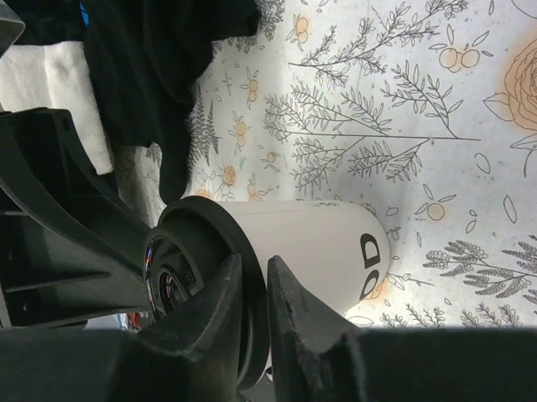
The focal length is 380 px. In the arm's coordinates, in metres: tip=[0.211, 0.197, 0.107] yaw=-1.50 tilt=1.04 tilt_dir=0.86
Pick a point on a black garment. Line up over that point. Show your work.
Black garment: pixel (150, 35)
Where the gripper would land: (258, 262)
Offset right in the image ≈ -0.202 m
Offset up in the image ≈ 0.127 m
Image right, in the arm's axes = (cos(yaw), sin(yaw)) = (cos(-1.50), sin(-1.50)) = (0.071, -0.997)
Image up, in the arm's axes = (-sin(yaw), cos(yaw)) = (0.997, 0.071)
Move = offset right × image right + offset up × image up = -0.202 × (0.071, -0.997) + 0.127 × (0.997, 0.071) = (0.112, 0.210) m
New position = tip + move = (0.211, 0.197) + (0.112, 0.210) = (0.323, 0.407) m
Distance to move = √(0.112² + 0.210²) = 0.238 m
Already lined up (within 0.02 m)? 0.238 ≥ 0.02, so no
